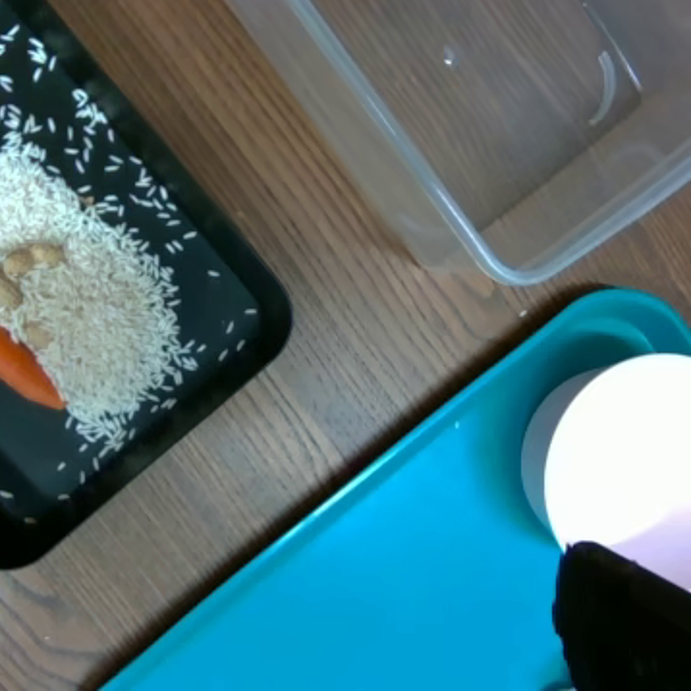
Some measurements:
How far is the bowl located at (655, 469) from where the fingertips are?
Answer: About 320 millimetres
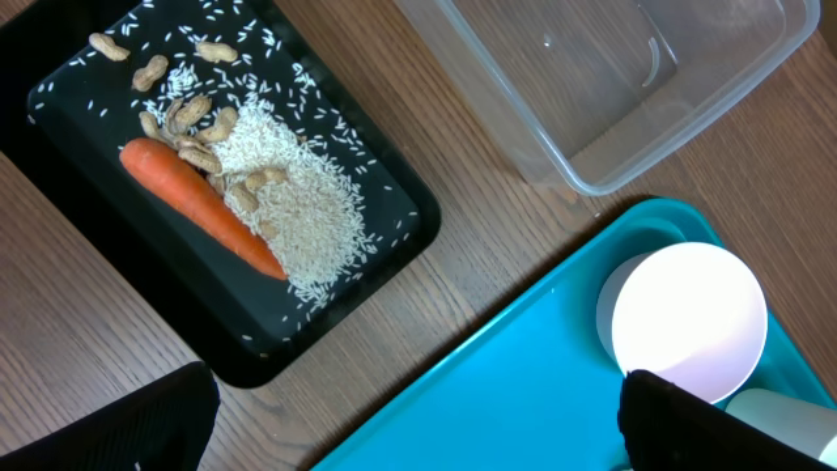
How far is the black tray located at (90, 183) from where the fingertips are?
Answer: About 316 millimetres
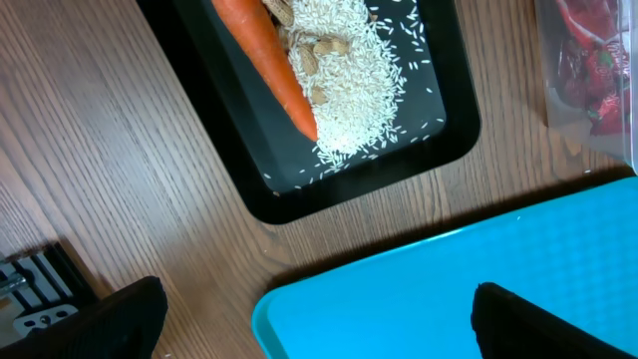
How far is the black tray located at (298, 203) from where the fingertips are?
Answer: About 188 millimetres
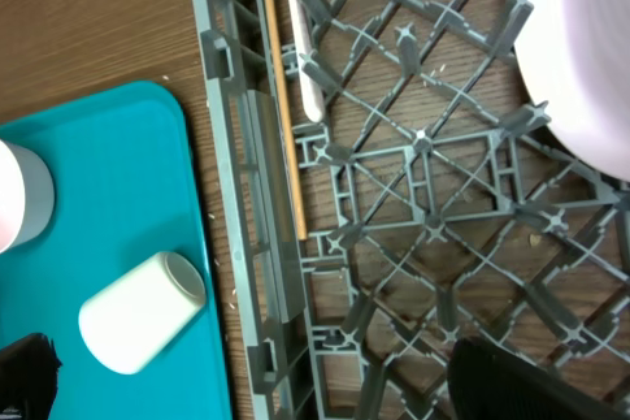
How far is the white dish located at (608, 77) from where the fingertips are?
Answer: About 229 millimetres
